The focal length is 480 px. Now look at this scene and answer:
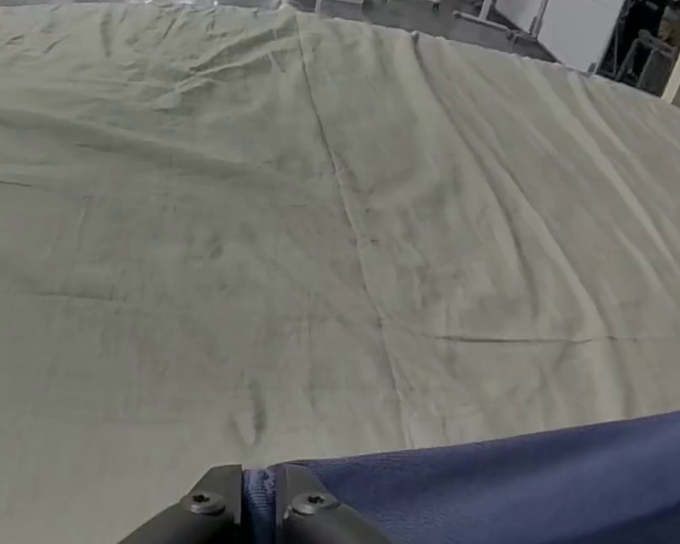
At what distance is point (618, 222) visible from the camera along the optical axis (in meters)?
0.514

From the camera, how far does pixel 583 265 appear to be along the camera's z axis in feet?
1.403

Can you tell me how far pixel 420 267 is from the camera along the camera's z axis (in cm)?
36.9

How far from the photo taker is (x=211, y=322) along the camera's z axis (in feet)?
0.938

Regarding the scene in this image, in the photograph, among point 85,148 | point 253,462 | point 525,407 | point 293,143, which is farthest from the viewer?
point 293,143

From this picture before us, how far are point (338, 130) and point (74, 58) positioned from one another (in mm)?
384

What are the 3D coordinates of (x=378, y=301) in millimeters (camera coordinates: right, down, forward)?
(27, 21, 332)

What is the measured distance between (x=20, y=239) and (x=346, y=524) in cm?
32.2

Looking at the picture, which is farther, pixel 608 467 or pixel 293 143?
pixel 293 143

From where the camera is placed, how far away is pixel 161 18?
2.298 ft

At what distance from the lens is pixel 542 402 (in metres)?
0.302

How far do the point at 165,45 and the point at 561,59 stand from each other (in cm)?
306.2

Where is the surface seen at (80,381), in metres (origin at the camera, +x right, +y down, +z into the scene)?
(-0.142, 0.062, 0.234)

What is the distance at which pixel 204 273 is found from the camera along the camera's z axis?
0.314 metres

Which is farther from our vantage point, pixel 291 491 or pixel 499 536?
pixel 499 536

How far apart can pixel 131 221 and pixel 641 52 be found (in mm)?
4119

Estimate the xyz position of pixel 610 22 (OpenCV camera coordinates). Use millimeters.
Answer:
(1634, -1413, 2291)

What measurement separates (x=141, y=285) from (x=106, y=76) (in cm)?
36.4

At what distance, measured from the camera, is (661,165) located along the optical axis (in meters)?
0.711

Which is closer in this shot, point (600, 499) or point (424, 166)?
point (600, 499)

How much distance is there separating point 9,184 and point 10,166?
3.2 cm

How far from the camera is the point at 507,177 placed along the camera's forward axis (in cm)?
51.4

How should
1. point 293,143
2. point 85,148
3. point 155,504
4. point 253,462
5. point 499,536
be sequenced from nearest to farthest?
point 499,536, point 155,504, point 253,462, point 85,148, point 293,143
